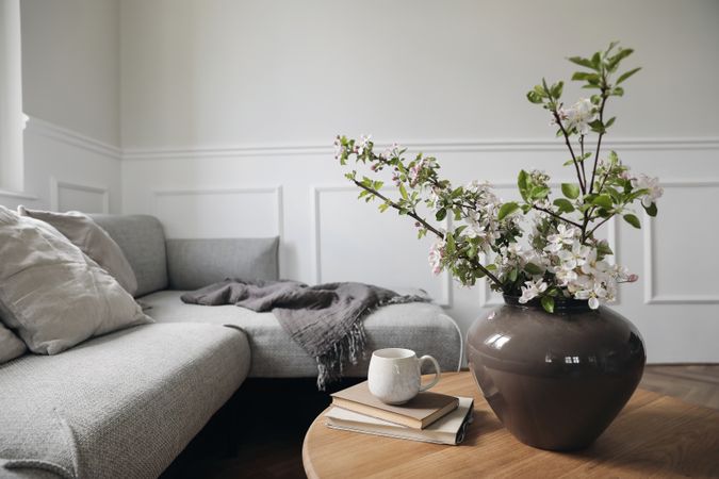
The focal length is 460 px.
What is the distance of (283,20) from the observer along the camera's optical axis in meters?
2.54

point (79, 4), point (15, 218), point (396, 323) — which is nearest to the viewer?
point (15, 218)

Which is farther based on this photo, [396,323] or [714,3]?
[714,3]

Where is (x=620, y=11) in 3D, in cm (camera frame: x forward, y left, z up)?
(251, -143, 125)

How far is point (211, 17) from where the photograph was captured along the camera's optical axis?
8.37 feet

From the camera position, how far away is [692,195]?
98.1 inches

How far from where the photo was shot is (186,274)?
2.26m

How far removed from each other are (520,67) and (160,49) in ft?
6.62

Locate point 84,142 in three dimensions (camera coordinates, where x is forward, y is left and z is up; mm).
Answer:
(2271, 1366, 484)

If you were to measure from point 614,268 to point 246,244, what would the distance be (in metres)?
1.93

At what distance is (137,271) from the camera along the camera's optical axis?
1.99m

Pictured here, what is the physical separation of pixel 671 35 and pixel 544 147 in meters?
0.93

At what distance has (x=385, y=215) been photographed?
252 centimetres

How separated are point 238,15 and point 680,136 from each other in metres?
2.53

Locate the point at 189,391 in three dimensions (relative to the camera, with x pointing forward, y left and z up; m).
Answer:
(1.00, 0.37, -0.33)

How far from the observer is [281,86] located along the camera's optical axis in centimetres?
255

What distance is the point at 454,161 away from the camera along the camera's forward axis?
2521mm

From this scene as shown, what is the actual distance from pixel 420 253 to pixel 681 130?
1.59 m

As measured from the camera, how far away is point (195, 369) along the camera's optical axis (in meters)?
1.06

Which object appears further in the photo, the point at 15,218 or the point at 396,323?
the point at 396,323

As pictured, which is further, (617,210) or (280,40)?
(280,40)

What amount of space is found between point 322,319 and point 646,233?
1.96 meters

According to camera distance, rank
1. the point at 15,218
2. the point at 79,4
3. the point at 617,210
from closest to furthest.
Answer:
the point at 617,210
the point at 15,218
the point at 79,4
